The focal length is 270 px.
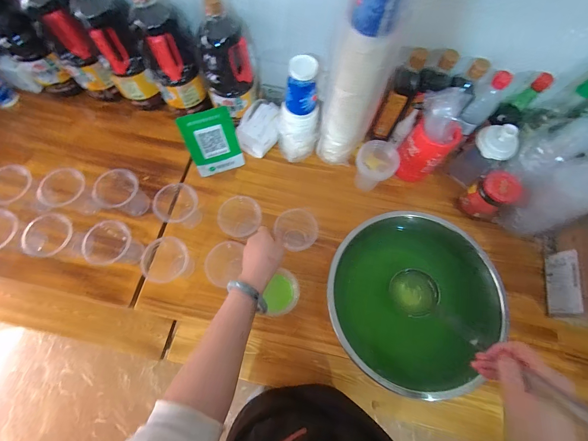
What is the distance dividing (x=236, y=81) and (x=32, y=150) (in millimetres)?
547

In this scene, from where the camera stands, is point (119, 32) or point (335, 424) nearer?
point (335, 424)

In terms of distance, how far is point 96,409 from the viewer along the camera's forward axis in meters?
1.054

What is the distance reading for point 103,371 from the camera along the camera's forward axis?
107.1 centimetres

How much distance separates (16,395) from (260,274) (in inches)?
52.11

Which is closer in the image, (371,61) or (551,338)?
(371,61)

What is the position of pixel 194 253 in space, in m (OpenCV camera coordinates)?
(-0.222, 0.073, 0.603)

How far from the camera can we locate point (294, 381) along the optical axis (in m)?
0.772

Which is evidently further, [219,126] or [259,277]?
[219,126]

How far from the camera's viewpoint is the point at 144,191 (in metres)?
0.621

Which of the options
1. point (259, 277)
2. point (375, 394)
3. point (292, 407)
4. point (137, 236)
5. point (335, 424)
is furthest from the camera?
point (375, 394)

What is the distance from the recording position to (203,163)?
2.084ft

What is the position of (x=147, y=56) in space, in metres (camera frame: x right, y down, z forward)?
(-0.314, -0.349, 0.576)

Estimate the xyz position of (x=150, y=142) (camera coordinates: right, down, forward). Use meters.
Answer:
(-0.382, -0.206, 0.718)

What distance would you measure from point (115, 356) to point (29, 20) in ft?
3.590

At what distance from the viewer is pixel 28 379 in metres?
1.046

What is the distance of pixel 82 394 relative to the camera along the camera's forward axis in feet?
3.448

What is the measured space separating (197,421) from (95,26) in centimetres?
72.0

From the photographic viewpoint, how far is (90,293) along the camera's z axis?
0.609m

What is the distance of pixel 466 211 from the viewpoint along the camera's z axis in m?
0.630

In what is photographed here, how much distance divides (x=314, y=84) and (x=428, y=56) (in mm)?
233

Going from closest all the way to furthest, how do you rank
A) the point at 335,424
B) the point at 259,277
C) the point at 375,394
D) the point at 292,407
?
1. the point at 259,277
2. the point at 335,424
3. the point at 292,407
4. the point at 375,394

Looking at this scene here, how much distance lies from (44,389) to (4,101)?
1.022m
